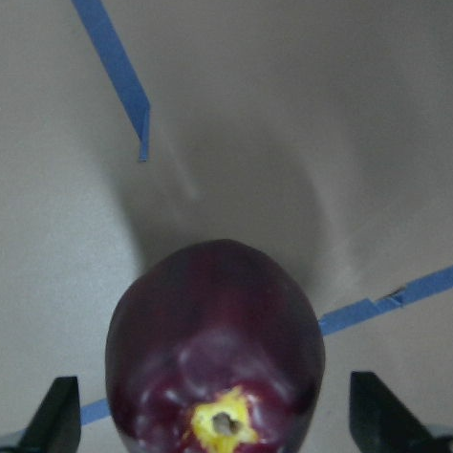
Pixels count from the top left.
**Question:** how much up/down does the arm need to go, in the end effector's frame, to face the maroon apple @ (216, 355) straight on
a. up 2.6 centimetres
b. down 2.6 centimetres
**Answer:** a

